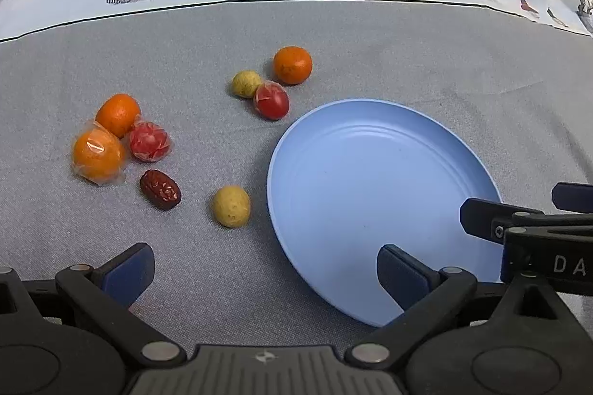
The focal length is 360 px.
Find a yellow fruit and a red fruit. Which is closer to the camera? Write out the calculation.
Yellow fruit: pixel (231, 205), depth ≈ 23.6 cm
Red fruit: pixel (271, 99), depth ≈ 30.4 cm
Depths: 23.6 < 30.4
Closer to the camera: yellow fruit
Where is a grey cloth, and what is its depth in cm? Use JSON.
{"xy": [543, 101], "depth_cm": 39.8}
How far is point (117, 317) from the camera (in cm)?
6.9
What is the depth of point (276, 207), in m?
0.24
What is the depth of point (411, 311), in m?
0.07
